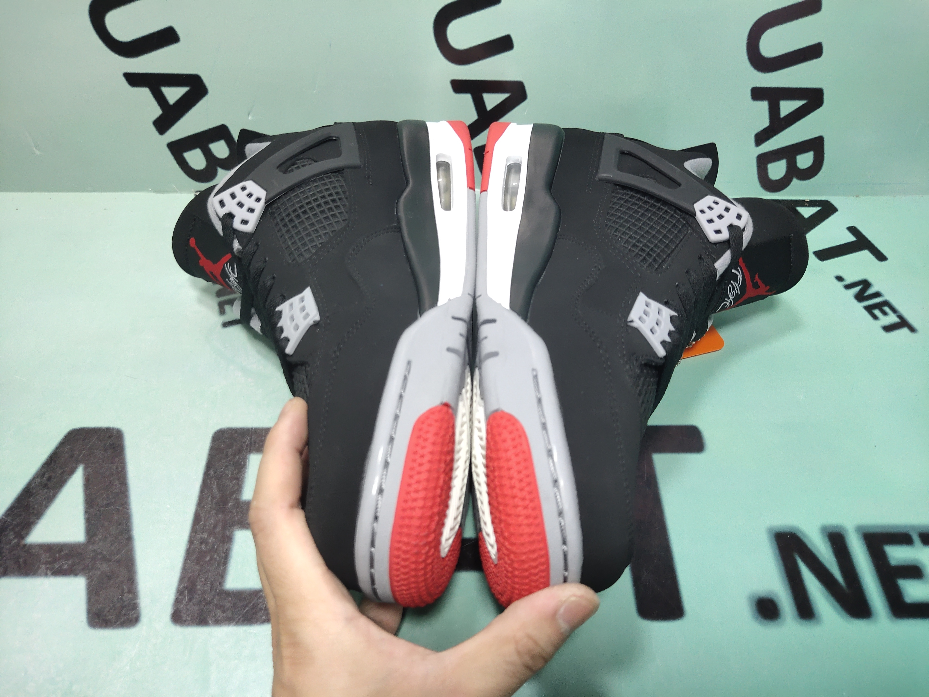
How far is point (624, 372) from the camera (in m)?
0.378
